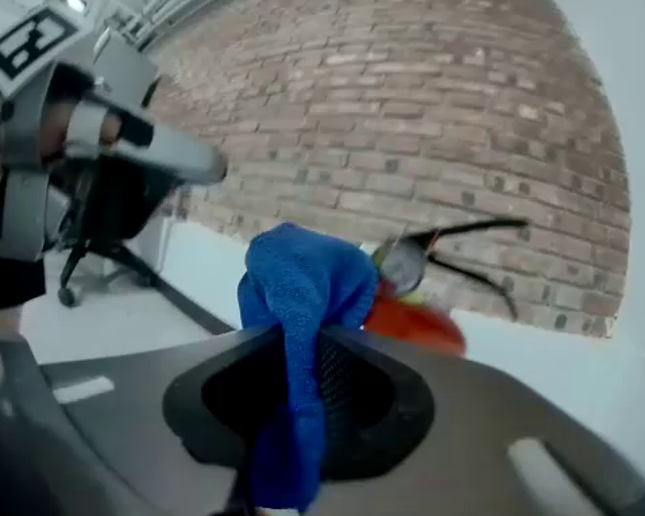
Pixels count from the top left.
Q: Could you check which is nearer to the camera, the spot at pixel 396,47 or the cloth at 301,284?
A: The cloth at 301,284
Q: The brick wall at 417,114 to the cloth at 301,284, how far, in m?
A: 0.584 m
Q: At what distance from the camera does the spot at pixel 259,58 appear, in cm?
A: 60.6 cm
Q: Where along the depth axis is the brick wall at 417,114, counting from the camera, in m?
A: 0.442 m
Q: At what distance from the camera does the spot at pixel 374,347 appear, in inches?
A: 3.2 in
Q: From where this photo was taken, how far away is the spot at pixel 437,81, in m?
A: 0.412 m
